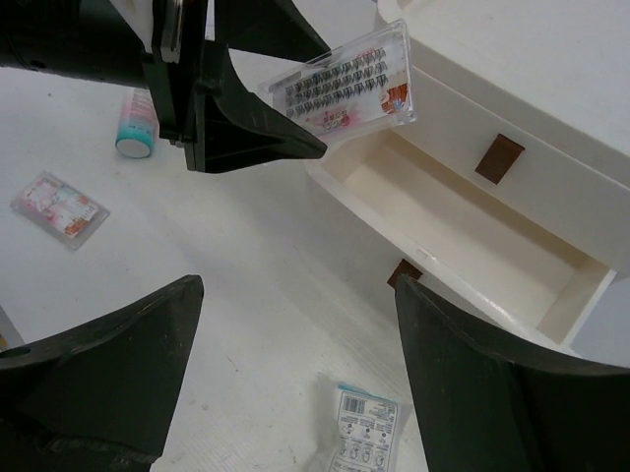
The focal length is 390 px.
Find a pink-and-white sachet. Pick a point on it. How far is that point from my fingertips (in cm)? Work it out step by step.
Where the fingertips would meet: pixel (298, 284), depth ~ 14.9 cm
Pink-and-white sachet: pixel (59, 208), depth ~ 48.6 cm
Forward = object depth - fingertip depth = 48.6 - 14.9 = 33.7 cm
Right of the fingertips ~ -32.0 cm
Down from the fingertips ~ -5.8 cm
Straight-line distance = sqrt(forward**2 + right**2 + down**2) = sqrt(33.7**2 + (-32.0)**2 + (-5.8)**2) = 46.8 cm
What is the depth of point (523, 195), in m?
0.29
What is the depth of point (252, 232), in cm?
47.9
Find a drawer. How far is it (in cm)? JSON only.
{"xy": [472, 236], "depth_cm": 36.3}
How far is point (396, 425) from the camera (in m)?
0.35
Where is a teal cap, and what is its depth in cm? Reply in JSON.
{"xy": [138, 123], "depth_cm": 50.3}
